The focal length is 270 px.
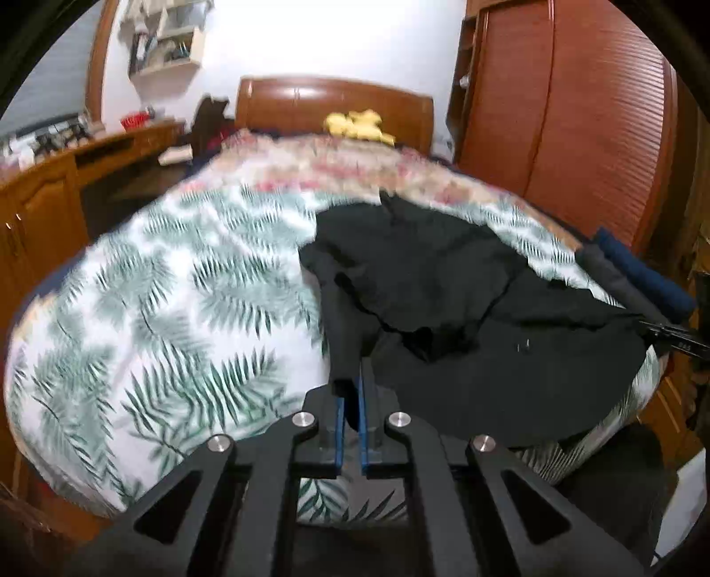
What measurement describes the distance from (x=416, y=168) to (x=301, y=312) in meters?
1.28

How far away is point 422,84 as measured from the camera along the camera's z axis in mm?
1647

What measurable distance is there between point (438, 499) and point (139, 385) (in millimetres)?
254

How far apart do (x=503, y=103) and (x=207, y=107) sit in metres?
1.61

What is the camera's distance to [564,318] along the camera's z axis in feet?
1.02

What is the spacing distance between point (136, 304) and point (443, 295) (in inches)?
15.19

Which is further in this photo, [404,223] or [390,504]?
[404,223]

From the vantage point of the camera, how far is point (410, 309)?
0.30 m

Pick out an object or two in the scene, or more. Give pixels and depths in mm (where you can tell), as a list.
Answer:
- yellow plush toy (357, 124): 1586 mm
- wardrobe (577, 111)
- large black coat (466, 311): 305 mm
- wooden desk (53, 191)

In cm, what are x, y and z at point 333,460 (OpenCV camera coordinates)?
(-0.5, 4.6, 6.5)

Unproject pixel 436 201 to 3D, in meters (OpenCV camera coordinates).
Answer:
(0.282, -0.316, 0.846)

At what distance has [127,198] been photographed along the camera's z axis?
897 millimetres

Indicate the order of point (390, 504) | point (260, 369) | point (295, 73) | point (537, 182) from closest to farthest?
point (390, 504)
point (260, 369)
point (537, 182)
point (295, 73)

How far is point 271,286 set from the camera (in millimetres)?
339

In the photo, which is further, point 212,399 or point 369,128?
point 369,128

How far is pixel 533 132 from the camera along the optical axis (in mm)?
961

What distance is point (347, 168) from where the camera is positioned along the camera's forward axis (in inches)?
44.73

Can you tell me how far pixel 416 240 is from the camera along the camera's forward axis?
477 millimetres
